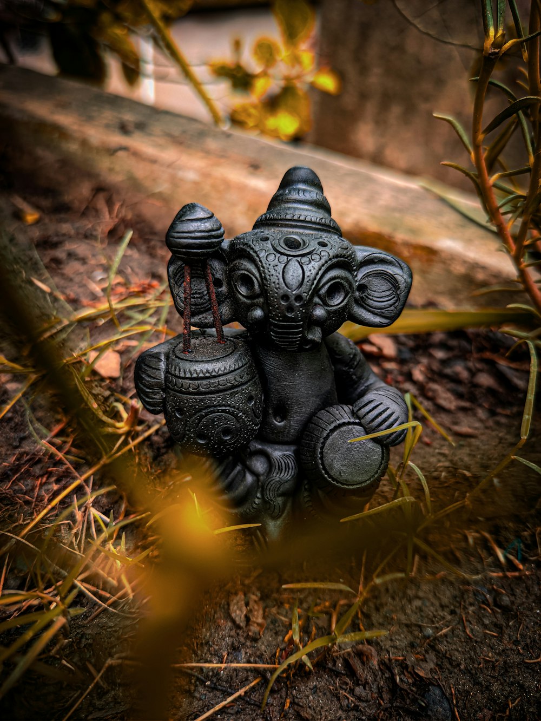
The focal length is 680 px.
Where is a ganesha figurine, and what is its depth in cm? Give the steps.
Position in the image: (278, 360)
Opposite edges: (284, 175), (296, 524)
Apparent size = sqrt((296 - 284)**2 + (524 - 175)**2) = 349 px
Physical size ~ 10.7 cm
Depth = focal length * physical size / apparent size = 680 * 10.7 / 349 = 20.8 cm
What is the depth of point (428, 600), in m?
0.220
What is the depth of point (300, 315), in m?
0.194
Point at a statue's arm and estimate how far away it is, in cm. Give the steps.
Position in the image: (367, 391)
Opposite edges: (329, 336), (401, 441)
Apparent size = sqrt((401 - 329)**2 + (441 - 336)**2) = 127 px
Physical size ~ 4.3 cm
Depth = focal length * physical size / apparent size = 680 * 4.3 / 127 = 23.0 cm
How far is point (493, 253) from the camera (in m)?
0.329
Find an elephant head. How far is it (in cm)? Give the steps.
Position in the image: (287, 270)
Opposite edges: (173, 253), (408, 290)
Apparent size = sqrt((408 - 173)**2 + (290 - 253)**2) = 238 px
Physical size ~ 7.1 cm
Depth = focal length * physical size / apparent size = 680 * 7.1 / 238 = 20.3 cm
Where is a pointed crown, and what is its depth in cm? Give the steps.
Position in the image: (299, 204)
Opposite edges: (269, 204), (330, 206)
Apparent size = sqrt((330 - 269)**2 + (206 - 204)**2) = 61 px
Physical size ~ 1.9 cm
Depth = focal length * physical size / apparent size = 680 * 1.9 / 61 = 21.2 cm
